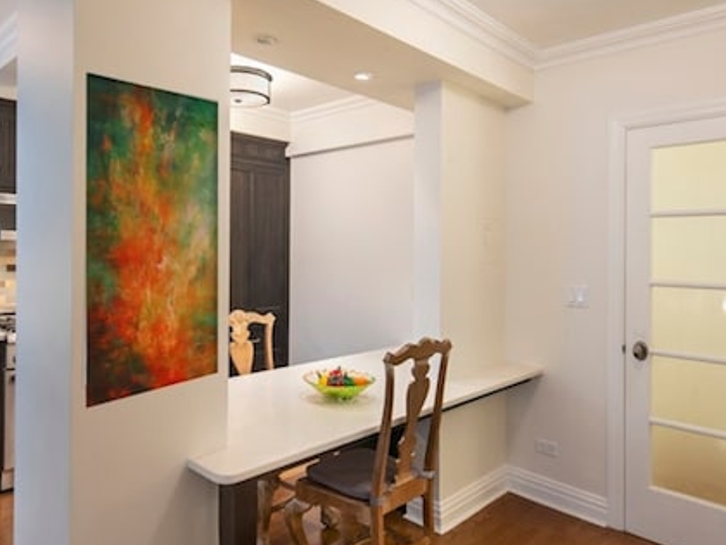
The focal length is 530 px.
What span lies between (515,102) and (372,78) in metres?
1.04

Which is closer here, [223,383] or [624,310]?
[223,383]

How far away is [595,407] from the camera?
327 centimetres

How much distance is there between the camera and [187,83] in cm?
174

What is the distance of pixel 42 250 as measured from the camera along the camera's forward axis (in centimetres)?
161

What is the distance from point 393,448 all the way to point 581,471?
1237 millimetres

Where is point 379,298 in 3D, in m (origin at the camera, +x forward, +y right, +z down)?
(4.38, 0.11, 0.20)

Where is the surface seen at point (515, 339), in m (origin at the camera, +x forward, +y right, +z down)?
(3.56, 0.95, 0.42)

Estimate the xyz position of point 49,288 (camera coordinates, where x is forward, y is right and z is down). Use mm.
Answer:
(1588, -993, 50)

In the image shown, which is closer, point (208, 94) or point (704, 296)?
point (208, 94)

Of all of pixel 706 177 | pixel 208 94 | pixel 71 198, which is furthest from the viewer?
pixel 706 177

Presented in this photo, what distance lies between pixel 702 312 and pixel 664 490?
0.96m

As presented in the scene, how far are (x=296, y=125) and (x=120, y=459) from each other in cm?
375

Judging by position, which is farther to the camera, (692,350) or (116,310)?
(692,350)

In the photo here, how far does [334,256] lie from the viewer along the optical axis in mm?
4690

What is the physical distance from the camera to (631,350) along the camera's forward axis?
316cm

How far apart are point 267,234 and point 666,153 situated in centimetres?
310

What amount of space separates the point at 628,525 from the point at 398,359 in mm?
2035

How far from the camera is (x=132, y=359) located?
1637mm

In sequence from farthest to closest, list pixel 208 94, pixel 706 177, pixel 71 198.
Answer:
pixel 706 177, pixel 208 94, pixel 71 198

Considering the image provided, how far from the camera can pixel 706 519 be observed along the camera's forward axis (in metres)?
2.96

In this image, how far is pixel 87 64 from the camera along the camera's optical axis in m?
1.48

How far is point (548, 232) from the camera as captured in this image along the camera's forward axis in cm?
341
